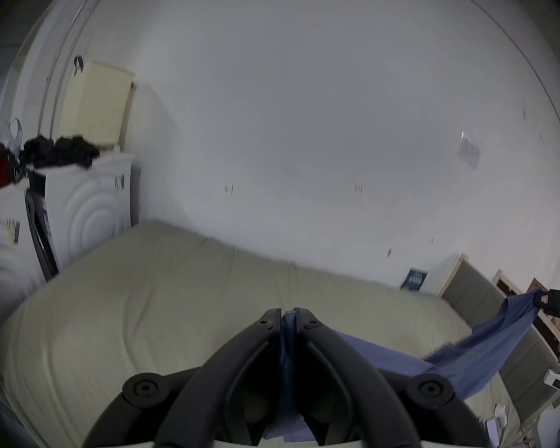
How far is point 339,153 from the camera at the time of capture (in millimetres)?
892

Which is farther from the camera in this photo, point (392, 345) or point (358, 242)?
point (358, 242)

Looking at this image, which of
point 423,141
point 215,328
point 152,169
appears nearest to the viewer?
point 215,328

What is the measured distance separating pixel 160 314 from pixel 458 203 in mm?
1624

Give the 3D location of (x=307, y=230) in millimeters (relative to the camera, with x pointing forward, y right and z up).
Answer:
(1035, 150, -35)

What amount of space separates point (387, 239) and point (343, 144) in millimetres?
593

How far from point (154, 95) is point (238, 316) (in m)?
1.269

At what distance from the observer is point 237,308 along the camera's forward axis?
0.623 m

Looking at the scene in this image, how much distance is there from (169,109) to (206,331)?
112.2 centimetres

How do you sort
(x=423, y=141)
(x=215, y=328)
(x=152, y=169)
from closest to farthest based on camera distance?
(x=215, y=328) → (x=423, y=141) → (x=152, y=169)

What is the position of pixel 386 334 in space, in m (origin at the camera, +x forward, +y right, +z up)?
(0.642, 0.440, -0.463)

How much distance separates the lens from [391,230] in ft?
3.270

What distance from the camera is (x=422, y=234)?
0.987m

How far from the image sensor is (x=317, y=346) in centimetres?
7.1

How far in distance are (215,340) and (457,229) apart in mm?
1493

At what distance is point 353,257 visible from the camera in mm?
1065

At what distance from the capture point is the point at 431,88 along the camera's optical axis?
2.281 feet

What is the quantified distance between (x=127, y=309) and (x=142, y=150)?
0.963 metres

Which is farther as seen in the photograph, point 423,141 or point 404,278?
point 404,278

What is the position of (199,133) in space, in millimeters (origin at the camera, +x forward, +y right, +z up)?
(914, -435, 481)

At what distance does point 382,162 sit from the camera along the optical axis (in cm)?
88.4

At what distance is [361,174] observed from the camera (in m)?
0.917

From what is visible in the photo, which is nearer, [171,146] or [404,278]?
[171,146]
